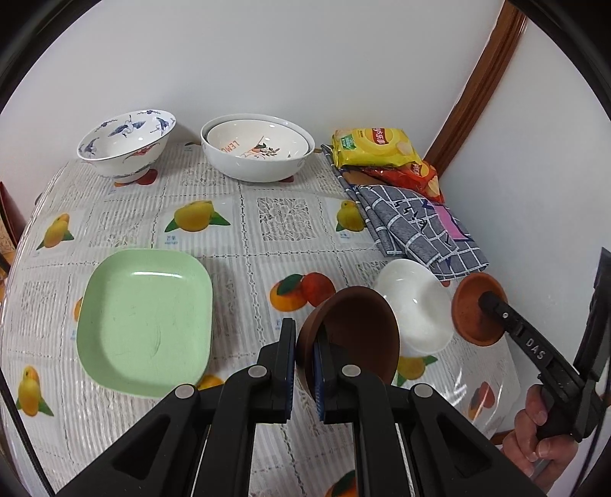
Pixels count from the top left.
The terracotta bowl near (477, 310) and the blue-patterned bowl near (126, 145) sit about 59.2 cm from each other.
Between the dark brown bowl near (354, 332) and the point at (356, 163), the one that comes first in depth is the dark brown bowl near (354, 332).
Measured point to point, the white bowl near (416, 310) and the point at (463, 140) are 57.1 cm apart.
